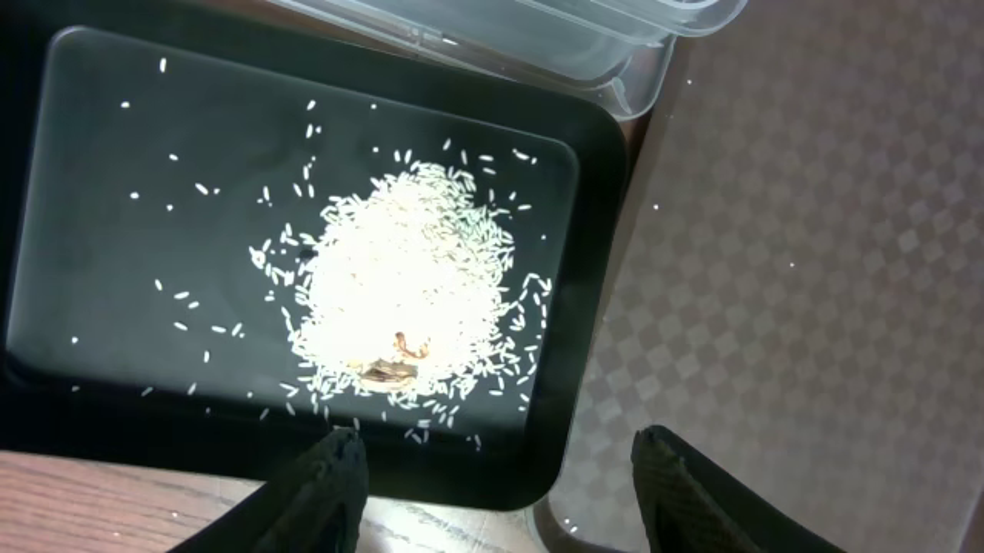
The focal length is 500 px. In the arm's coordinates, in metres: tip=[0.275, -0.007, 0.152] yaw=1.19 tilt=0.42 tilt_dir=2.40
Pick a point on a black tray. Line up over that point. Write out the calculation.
Black tray: pixel (217, 112)
Going straight down, the gripper lands at: (445, 325)
Gap right in the image: about -0.104 m
Gap up in the image: about 0.099 m
Image right, in the arm's axes = (cos(yaw), sin(yaw)) = (cos(1.19), sin(1.19)) = (0.372, 0.928)
Image up, in the arm's axes = (-sin(yaw), cos(yaw)) = (-0.928, 0.372)
Move = gap right * image right + gap up * image up = -0.104 * (0.372, 0.928) + 0.099 * (-0.928, 0.372) = (-0.131, -0.060) m
Goal = tip + move = (0.275, -0.007) + (-0.131, -0.060) = (0.144, -0.067) m
Length of the move = sqrt((-0.131)^2 + (-0.060)^2) = 0.144 m
Lined up to begin with (within 0.02 m)? 0.144 >= 0.02, so no
